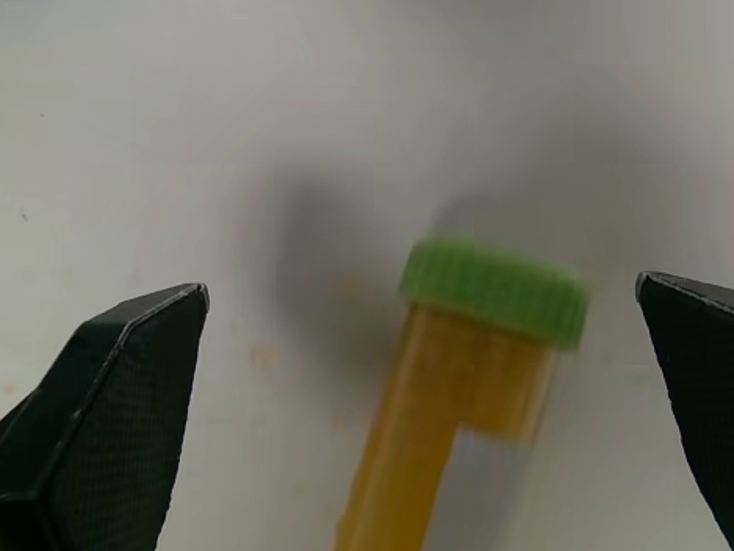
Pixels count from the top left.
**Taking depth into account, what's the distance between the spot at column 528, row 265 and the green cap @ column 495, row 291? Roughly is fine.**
approximately 1 cm

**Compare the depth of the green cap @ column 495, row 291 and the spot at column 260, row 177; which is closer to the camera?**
the green cap @ column 495, row 291

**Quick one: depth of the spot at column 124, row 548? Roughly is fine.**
approximately 7 cm

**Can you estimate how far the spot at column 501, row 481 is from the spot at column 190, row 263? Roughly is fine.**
approximately 7 cm

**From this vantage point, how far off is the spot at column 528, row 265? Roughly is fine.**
approximately 11 cm

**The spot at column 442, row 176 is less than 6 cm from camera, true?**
no

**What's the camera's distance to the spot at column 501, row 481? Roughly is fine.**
approximately 12 cm

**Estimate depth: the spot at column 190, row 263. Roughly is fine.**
approximately 13 cm

